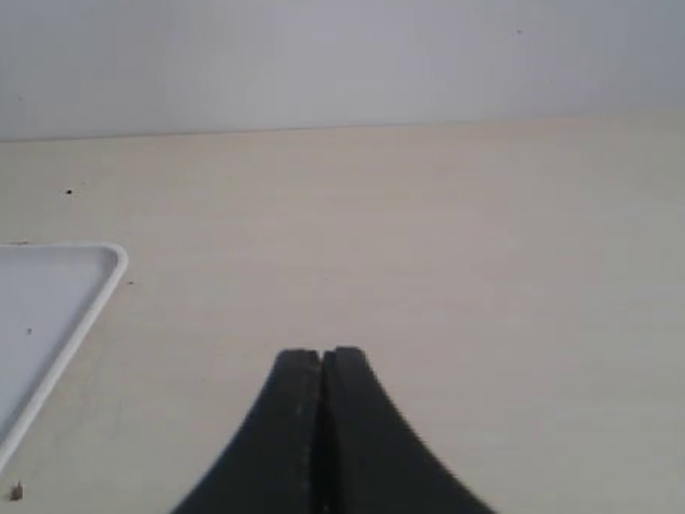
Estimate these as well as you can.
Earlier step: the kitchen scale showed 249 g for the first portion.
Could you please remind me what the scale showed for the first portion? The scale showed 249 g for the first portion.
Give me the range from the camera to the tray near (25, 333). 17.7 inches
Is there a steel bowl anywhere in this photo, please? No, there isn't.
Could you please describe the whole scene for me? The view shows a mostly bare, pale beige surface with a plain light grey or white area behind it. Part of a white tray-like object with a raised rim is visible at the left edge, and a few small dark specks are scattered about. A dark gripper reaches in from the bottom of the photo.
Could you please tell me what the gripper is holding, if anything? Nothing that can be seen.
